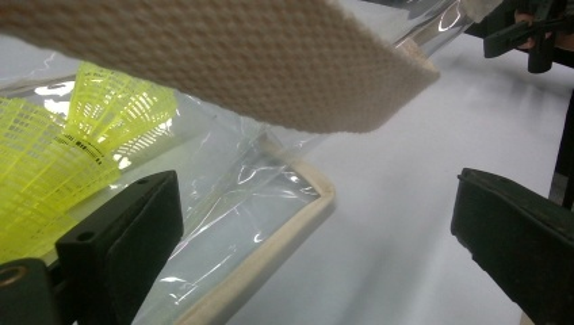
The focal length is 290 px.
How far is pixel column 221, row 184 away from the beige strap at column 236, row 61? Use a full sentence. The vector from pixel column 221, row 184 to the beige strap at column 236, row 61 has a length of 14.6 cm.
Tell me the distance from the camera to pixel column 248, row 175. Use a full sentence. The distance from the camera to pixel column 248, row 175 is 19.3 cm.
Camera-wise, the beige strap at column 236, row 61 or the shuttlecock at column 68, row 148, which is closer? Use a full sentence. Depth-wise, of the beige strap at column 236, row 61 and the shuttlecock at column 68, row 148, the nearer is the beige strap.
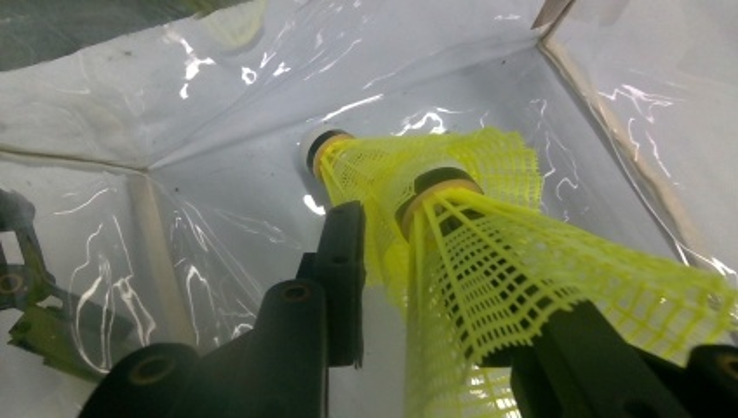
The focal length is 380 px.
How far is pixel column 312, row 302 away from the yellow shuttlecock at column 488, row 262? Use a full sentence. The vector from pixel column 312, row 302 to the yellow shuttlecock at column 488, row 262 has a length of 3.6 cm.
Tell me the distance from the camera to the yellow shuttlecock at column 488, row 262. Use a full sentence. The distance from the camera to the yellow shuttlecock at column 488, row 262 is 7.6 cm.
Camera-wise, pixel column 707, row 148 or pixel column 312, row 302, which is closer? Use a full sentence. Depth-wise, of pixel column 707, row 148 and pixel column 312, row 302, the nearer is pixel column 312, row 302.
